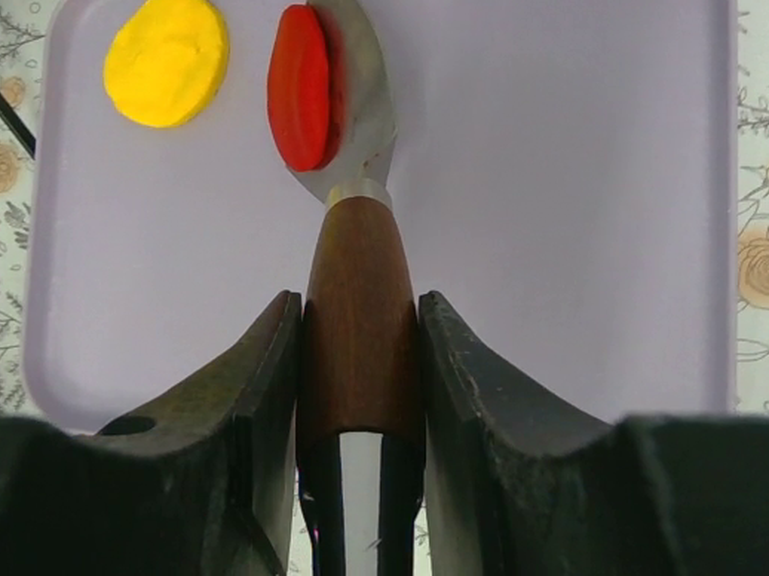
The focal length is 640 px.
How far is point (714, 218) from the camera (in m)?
0.241
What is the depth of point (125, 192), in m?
0.309
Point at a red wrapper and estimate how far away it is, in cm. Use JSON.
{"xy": [299, 88], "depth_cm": 24.0}
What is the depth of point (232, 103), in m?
0.298
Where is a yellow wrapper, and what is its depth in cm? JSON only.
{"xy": [167, 58], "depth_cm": 29.9}
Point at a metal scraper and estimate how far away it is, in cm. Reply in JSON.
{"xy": [360, 101], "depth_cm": 21.7}
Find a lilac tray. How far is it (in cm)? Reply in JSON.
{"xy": [560, 161], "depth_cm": 25.9}
